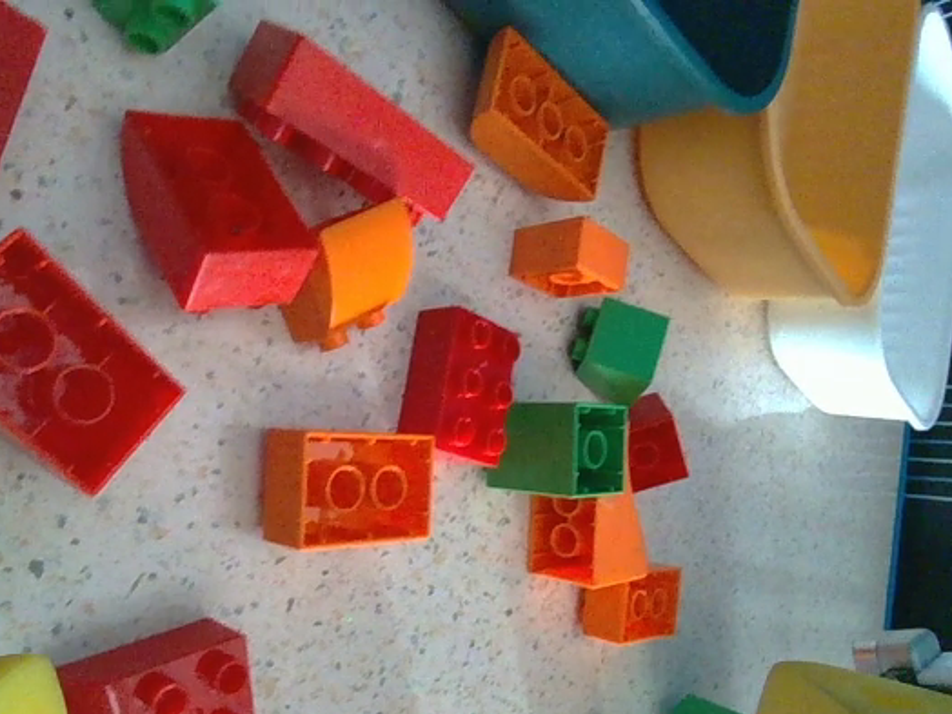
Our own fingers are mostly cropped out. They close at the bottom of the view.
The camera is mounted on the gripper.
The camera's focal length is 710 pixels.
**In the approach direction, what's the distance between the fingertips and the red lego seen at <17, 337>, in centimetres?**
6.6 cm

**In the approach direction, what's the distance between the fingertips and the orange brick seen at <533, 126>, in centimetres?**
20.0 cm

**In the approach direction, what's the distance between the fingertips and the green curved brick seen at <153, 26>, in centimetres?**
12.0 cm

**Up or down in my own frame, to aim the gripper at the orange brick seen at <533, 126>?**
up

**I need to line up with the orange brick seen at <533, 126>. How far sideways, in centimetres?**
4.2 cm to the right

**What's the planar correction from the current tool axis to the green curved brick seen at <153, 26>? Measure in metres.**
0.061 m to the left / 0.084 m up

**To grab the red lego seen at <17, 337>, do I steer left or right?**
left

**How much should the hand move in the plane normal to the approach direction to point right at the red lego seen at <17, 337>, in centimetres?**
7.9 cm to the left / 2.6 cm up

